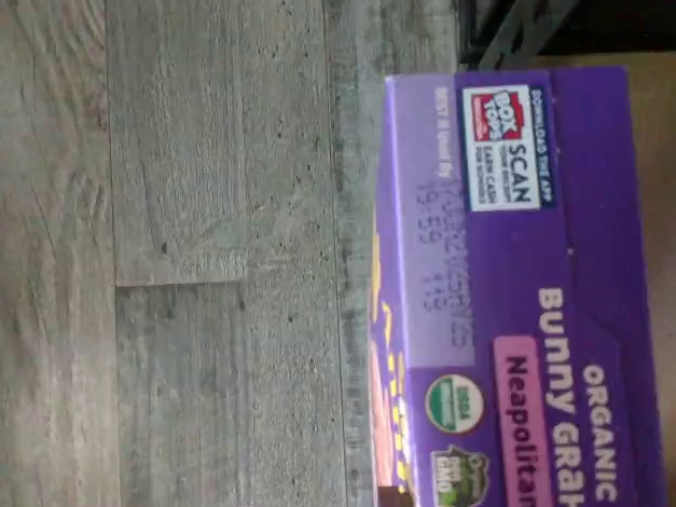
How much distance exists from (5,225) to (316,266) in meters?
0.200

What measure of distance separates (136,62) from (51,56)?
5.5 cm

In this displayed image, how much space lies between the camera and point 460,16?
0.423 metres

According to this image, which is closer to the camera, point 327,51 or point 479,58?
point 479,58

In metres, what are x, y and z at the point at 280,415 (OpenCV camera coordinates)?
(-0.036, 0.103, 0.413)

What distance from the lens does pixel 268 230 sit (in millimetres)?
420

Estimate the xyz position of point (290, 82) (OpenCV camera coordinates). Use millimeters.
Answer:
(-31, -111, 425)

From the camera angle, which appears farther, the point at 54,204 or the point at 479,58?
the point at 54,204

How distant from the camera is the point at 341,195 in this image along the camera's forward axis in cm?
42.2

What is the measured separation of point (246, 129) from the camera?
16.67 inches

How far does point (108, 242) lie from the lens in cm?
42.0

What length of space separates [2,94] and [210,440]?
25.9 cm

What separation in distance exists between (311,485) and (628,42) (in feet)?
1.024

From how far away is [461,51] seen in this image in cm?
42.1

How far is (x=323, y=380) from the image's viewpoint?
0.415 m

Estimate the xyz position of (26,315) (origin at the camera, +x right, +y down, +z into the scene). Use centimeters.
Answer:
(-19.8, 3.9, 41.8)

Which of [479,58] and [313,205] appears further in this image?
[313,205]

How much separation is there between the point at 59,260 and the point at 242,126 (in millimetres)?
144

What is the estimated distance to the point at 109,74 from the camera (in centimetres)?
42.6

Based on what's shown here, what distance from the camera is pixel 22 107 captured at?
0.426 m

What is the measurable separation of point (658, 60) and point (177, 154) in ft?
0.938
